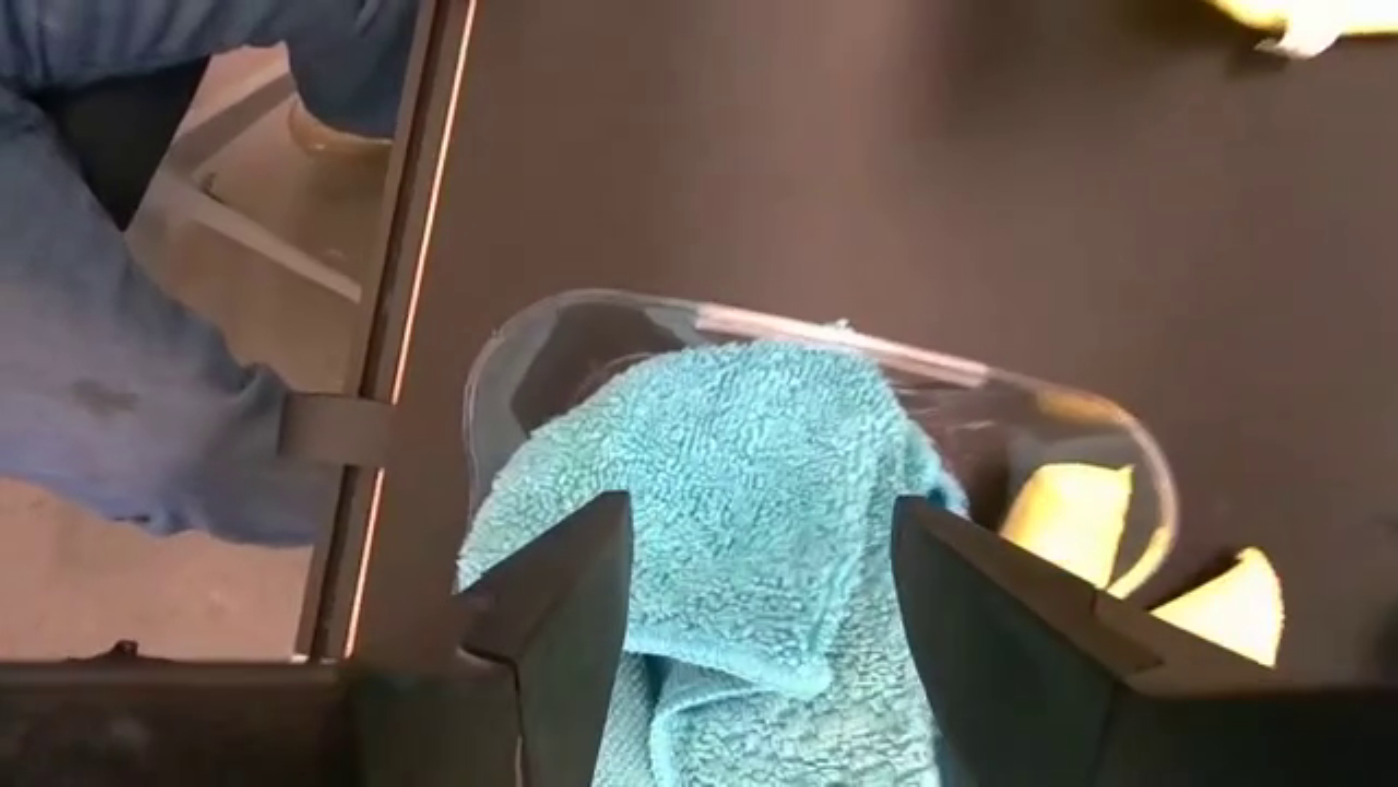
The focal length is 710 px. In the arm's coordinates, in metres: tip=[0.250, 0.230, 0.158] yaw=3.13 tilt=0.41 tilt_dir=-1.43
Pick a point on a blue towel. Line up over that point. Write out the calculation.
Blue towel: at (759, 444)
Spot straight below the gripper: (765, 493)
Gap right in the picture ≈ -0.002 m
Gap up in the picture ≈ 0.011 m
Picture right, in the arm's axes = (cos(yaw), sin(yaw)) = (cos(3.13), sin(3.13)) = (-1.000, 0.012)
Picture up, in the arm's axes = (-sin(yaw), cos(yaw)) = (-0.012, -1.000)
Move = gap right × picture right + gap up × picture up = -0.002 × (-1.000, 0.012) + 0.011 × (-0.012, -1.000) = (0.002, -0.011) m
Goal = tip + move = (0.250, 0.230) + (0.002, -0.011) = (0.252, 0.219) m
Distance to move = √(0.002² + (-0.011)²) = 0.011 m
Already lined up (within 0.02 m)? 0.011 < 0.02, so yes
